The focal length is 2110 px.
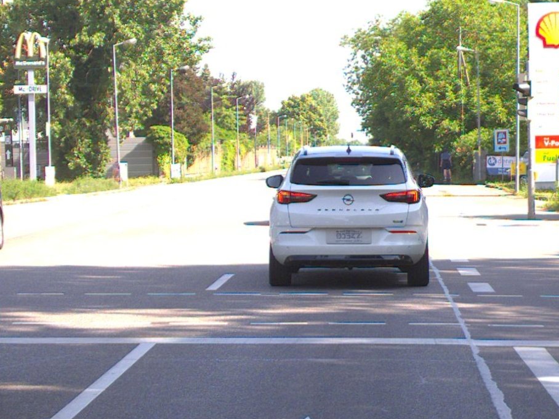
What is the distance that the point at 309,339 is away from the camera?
17146mm

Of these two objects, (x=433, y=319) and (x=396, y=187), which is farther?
(x=396, y=187)

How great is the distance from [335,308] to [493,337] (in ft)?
10.5

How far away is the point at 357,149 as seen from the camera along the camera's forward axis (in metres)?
23.5

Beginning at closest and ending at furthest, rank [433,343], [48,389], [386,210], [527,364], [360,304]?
[48,389] < [527,364] < [433,343] < [360,304] < [386,210]

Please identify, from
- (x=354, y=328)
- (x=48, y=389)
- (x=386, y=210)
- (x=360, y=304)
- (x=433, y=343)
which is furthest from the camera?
(x=386, y=210)

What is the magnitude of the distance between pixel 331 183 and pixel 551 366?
8120 mm

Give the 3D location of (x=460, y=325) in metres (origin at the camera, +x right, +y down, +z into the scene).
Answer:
(1.60, 1.01, 18.56)

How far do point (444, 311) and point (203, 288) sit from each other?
4089mm

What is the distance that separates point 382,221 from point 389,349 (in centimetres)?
668

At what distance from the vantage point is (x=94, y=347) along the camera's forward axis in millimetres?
16440

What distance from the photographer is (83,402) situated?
42.1ft

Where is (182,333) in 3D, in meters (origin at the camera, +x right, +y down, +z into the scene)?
(-0.81, 1.03, 17.69)

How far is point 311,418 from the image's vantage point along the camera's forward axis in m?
12.2

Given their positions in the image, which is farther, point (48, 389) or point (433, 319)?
point (433, 319)

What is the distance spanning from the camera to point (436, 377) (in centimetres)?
1442

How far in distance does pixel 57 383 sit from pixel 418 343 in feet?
13.2

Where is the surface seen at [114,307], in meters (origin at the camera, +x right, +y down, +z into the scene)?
(-1.60, 0.95, 20.67)

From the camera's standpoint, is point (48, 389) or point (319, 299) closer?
point (48, 389)

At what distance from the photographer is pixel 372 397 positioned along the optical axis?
43.2 feet

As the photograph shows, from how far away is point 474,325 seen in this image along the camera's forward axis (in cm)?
1859

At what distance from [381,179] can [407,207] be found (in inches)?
17.7

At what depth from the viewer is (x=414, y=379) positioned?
559 inches
